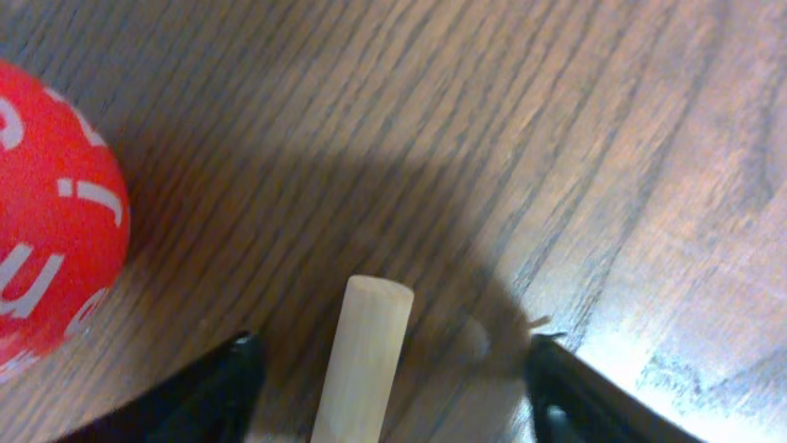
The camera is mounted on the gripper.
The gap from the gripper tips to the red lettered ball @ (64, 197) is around 7.2 centimetres.
